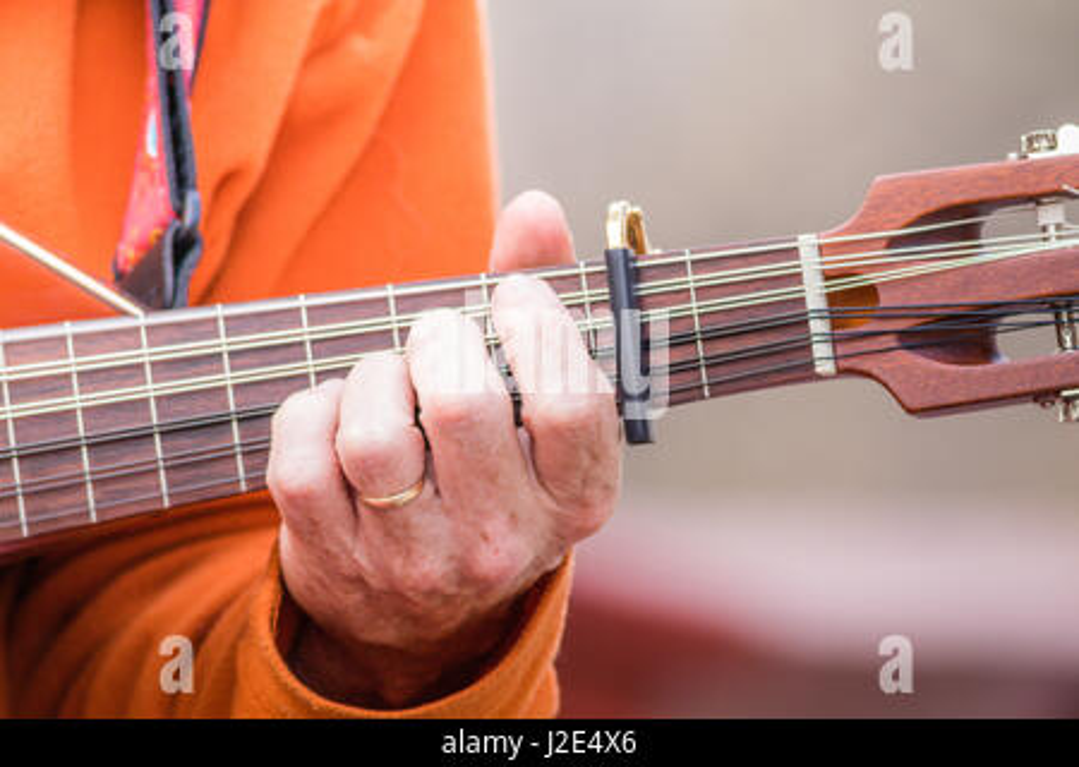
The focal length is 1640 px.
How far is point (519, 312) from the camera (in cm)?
48.2
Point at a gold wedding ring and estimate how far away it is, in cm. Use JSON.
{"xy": [396, 497], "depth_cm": 48.1}
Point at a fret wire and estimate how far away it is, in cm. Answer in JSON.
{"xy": [80, 425], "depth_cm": 51.5}
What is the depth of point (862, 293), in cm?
50.0
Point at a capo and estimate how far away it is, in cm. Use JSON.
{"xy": [629, 319], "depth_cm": 49.3}
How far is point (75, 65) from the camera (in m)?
0.598
